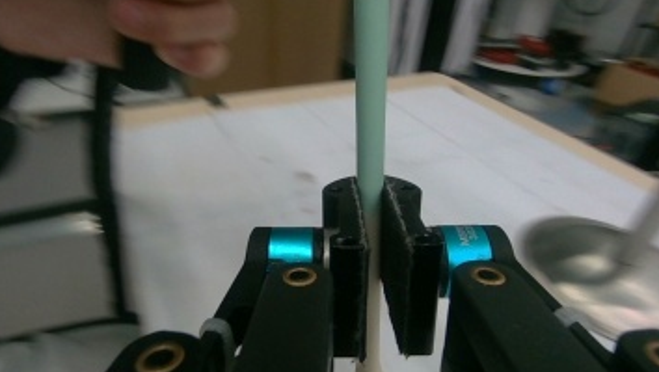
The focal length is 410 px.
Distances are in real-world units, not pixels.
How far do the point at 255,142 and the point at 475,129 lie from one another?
291mm

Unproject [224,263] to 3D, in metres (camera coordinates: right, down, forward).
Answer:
(-0.079, 0.058, 0.300)

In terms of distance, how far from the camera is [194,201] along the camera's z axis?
360 mm

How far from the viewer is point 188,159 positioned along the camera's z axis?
1.375ft

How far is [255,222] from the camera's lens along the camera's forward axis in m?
0.34

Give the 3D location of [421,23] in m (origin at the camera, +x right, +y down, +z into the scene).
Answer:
(0.310, -0.549, 1.377)

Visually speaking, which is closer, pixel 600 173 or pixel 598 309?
pixel 598 309

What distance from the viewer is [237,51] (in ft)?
5.81

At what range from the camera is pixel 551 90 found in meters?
2.70

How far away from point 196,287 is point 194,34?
0.578ft

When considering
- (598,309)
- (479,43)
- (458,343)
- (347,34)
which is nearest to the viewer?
(458,343)

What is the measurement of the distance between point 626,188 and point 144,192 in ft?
1.65

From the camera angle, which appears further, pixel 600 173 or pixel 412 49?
pixel 412 49

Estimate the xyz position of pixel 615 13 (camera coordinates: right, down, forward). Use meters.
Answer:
(1.988, -1.199, 2.844)

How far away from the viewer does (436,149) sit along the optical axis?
0.48m

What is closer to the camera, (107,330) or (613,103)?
(107,330)

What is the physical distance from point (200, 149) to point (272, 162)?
0.268 feet

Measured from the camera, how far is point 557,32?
9.891 ft

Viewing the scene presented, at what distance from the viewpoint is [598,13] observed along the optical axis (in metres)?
2.92

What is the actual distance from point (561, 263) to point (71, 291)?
46.12 inches

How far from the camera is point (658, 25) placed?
104.80 inches

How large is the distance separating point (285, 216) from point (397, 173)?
13.9cm

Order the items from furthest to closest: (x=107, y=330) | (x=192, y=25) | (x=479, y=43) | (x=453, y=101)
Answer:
(x=479, y=43), (x=453, y=101), (x=107, y=330), (x=192, y=25)
